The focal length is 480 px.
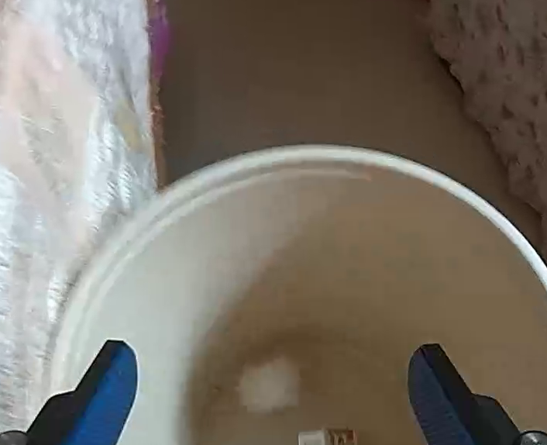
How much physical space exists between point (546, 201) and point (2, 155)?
63.0cm

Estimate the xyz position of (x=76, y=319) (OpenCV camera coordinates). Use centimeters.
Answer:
(-9.9, 4.9, 22.2)

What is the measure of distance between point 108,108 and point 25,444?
13.38 inches

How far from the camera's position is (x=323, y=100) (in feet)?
2.756

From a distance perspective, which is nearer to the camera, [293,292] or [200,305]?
[200,305]

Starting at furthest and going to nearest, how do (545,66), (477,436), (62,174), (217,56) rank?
1. (217,56)
2. (545,66)
3. (62,174)
4. (477,436)

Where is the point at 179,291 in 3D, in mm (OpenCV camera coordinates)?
(-61, 45, 303)

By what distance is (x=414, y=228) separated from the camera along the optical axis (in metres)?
0.281

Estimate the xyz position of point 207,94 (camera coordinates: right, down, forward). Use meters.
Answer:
(-0.126, -0.244, 0.880)

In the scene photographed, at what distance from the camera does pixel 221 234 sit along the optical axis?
11.68 inches

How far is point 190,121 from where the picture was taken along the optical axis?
0.842 meters

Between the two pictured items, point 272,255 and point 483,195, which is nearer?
point 272,255

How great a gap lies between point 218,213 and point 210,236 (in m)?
0.017

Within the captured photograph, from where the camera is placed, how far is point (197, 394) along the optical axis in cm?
39.5

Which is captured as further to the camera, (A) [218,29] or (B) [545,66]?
(A) [218,29]

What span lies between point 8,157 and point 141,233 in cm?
8.6

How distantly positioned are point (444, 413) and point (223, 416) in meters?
0.349

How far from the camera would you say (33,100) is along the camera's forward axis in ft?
0.777

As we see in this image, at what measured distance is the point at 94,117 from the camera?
0.327 meters

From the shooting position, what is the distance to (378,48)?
2.996ft

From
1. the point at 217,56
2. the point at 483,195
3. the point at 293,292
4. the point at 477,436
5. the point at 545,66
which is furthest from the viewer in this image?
the point at 217,56

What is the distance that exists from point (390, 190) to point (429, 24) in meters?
0.715

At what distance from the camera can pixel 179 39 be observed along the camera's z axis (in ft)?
3.264
